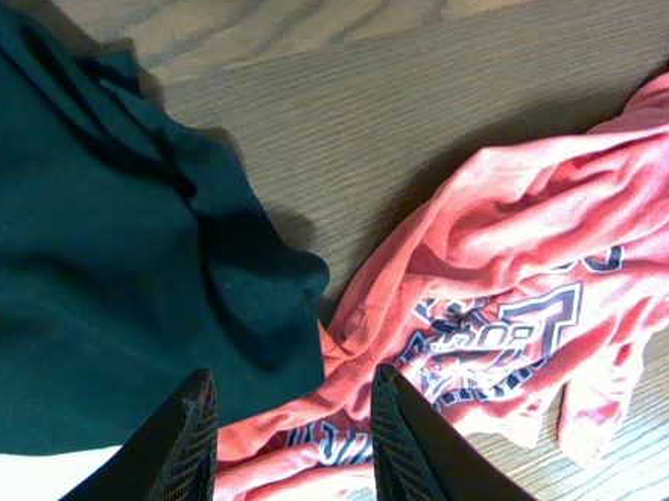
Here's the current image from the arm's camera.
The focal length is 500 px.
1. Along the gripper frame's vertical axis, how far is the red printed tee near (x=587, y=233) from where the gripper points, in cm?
Down by 7.3 centimeters.
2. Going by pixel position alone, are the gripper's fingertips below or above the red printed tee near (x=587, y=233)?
Below.
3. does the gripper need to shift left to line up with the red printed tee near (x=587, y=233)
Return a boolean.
False
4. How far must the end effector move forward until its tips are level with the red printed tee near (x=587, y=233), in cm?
Approx. 23.3 centimeters.
